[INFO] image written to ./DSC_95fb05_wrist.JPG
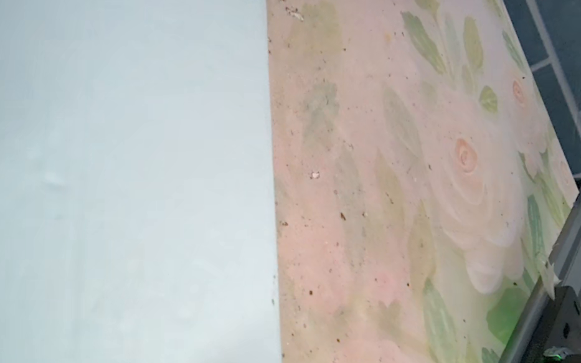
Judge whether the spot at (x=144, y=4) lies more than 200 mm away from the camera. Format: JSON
{"value": false}

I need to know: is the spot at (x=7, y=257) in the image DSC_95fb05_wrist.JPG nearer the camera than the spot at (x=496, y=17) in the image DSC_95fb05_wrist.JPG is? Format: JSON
{"value": true}

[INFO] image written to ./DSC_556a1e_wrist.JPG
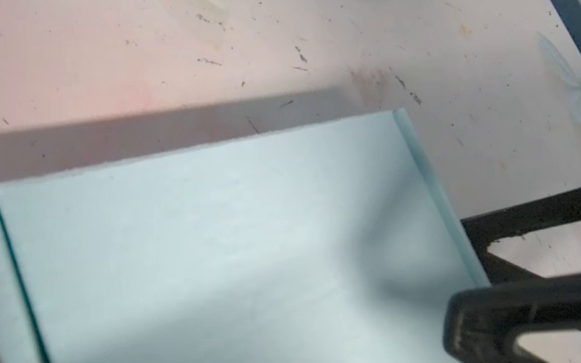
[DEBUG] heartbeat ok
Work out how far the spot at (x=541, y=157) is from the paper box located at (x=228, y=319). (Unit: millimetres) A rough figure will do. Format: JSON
{"value_mm": 306}

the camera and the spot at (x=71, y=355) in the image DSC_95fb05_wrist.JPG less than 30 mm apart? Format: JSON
{"value": false}

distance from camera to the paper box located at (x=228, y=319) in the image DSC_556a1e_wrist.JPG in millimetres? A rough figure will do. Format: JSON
{"value_mm": 100}

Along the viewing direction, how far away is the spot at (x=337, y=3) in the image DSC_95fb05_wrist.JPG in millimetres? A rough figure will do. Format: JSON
{"value_mm": 262}

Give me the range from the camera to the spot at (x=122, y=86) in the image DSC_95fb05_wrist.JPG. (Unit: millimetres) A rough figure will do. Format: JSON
{"value_mm": 98}

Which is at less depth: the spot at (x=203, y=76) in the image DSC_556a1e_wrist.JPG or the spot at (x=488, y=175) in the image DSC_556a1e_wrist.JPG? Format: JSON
{"value": "spot at (x=203, y=76) in the image DSC_556a1e_wrist.JPG"}

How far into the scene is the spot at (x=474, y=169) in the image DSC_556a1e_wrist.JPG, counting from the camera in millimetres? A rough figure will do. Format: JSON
{"value_mm": 280}

